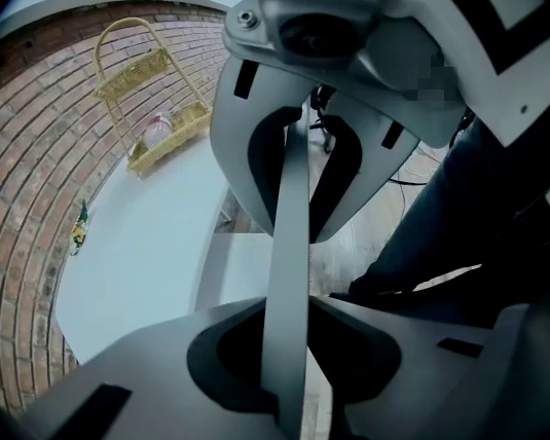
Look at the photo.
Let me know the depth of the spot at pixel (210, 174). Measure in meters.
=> Depth: 0.257 meters.
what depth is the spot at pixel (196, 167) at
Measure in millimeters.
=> I'd say 278 millimeters.
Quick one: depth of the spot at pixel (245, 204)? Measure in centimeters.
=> About 11.5 centimeters from the camera.
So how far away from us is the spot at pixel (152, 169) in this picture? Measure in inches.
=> It's roughly 12.6 inches from the lens.
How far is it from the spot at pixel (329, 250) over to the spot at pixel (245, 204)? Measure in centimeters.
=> roughly 84.4 centimeters
